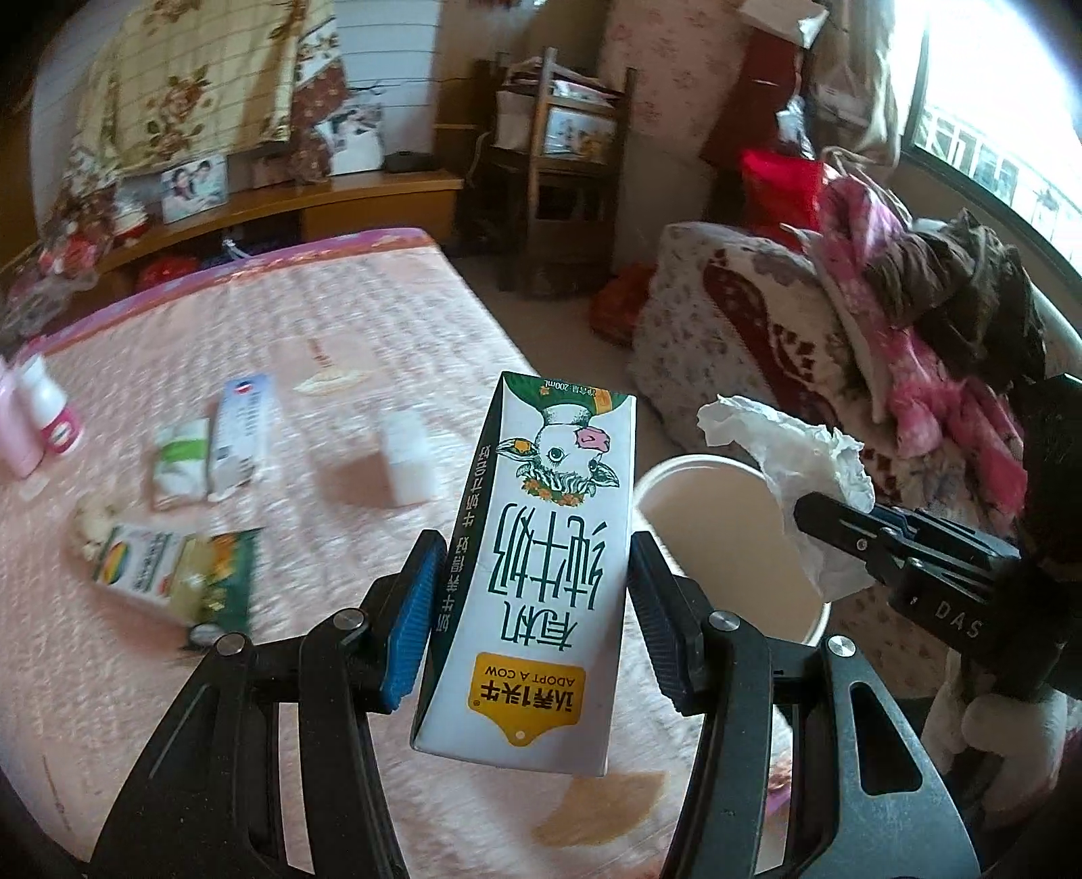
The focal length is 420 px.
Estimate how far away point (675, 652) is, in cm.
7.1
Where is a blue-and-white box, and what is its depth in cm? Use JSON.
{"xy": [241, 433], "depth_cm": 25.7}
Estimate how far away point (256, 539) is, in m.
0.217
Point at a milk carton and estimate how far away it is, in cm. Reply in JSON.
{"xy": [542, 562], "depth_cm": 10.0}
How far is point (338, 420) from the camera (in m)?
0.308
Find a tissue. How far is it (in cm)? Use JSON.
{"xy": [798, 454], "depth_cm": 14.3}
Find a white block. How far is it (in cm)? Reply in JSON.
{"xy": [410, 460], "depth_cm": 24.0}
